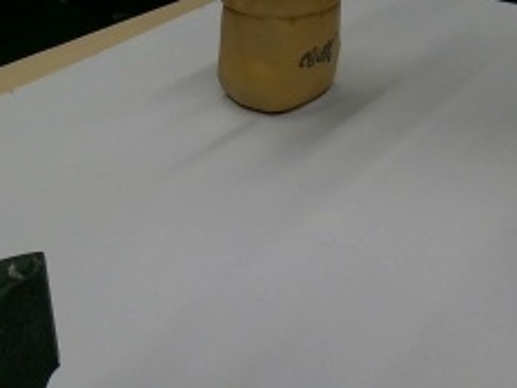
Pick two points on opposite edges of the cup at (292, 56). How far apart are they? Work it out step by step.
Real size ~ 7.7 cm
Edges: (219, 56), (337, 56)
Size in pixels = 337 - 219 = 118 px
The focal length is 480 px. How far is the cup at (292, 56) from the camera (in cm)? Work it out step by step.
Depth = focal length * real size / size in pixels = 480 * 7.7 / 118 = 31.3 cm
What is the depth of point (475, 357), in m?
0.183
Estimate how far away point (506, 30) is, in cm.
41.5
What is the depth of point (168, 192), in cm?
26.1
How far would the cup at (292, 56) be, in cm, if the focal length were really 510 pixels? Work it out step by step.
Depth = focal length * real size / size in pixels = 510 * 7.7 / 118 = 33.3 cm
